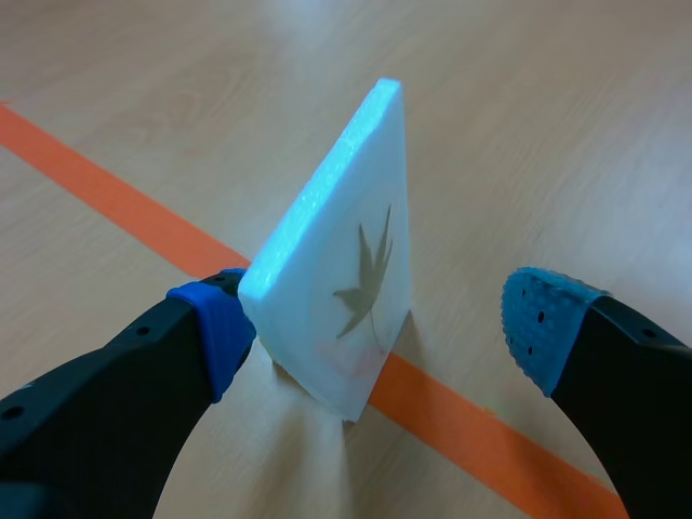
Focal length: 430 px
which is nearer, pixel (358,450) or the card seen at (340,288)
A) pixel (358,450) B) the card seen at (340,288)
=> B
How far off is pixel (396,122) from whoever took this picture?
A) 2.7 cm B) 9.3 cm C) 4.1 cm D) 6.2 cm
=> B
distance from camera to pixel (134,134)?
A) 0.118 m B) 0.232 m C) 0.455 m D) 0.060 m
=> B
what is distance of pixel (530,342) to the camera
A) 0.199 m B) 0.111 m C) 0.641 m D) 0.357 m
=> B
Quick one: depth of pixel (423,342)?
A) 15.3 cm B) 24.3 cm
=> A
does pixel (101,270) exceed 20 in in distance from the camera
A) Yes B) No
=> B
